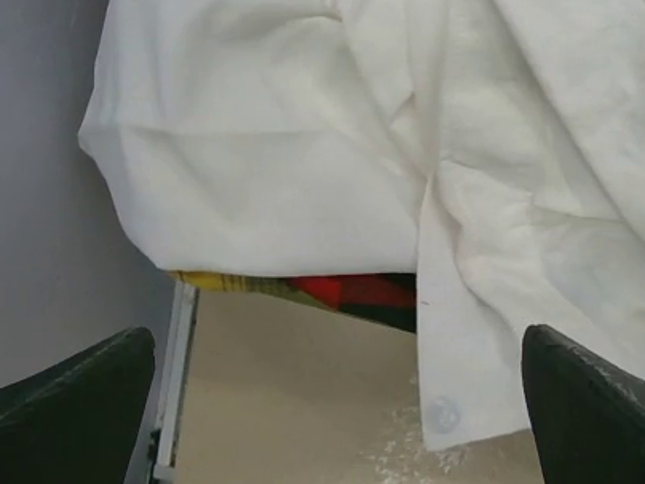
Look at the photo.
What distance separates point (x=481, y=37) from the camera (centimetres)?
22.6 cm
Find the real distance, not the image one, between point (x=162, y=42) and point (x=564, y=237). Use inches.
7.2 in
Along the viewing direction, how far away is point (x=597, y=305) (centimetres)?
24.0 cm
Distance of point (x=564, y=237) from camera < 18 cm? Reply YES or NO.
NO
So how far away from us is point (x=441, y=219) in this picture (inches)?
9.7 in
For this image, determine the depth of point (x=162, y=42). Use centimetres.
26.1 cm
